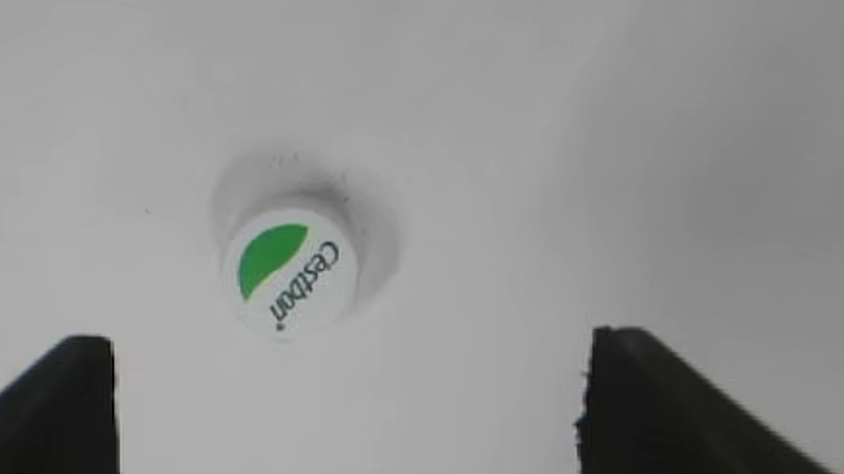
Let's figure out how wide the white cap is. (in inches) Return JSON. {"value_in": 1.1}
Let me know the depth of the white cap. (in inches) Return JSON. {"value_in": 8.1}
